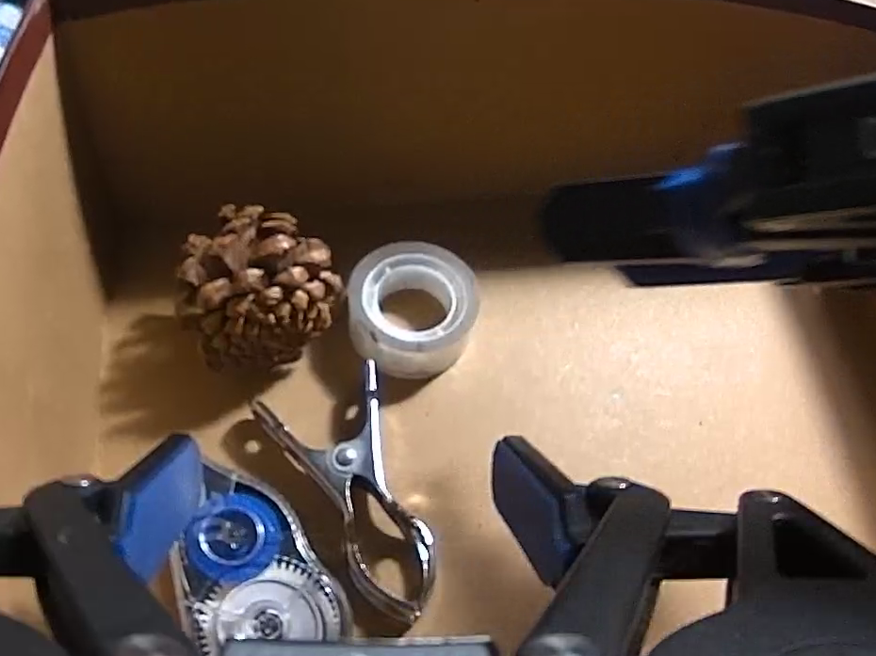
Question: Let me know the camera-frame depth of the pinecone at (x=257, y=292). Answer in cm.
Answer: about 19.2 cm

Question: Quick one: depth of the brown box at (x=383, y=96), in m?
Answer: about 0.217 m

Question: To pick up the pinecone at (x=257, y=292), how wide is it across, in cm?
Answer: about 4.8 cm

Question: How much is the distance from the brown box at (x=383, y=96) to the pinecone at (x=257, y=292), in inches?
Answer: about 3.0 in

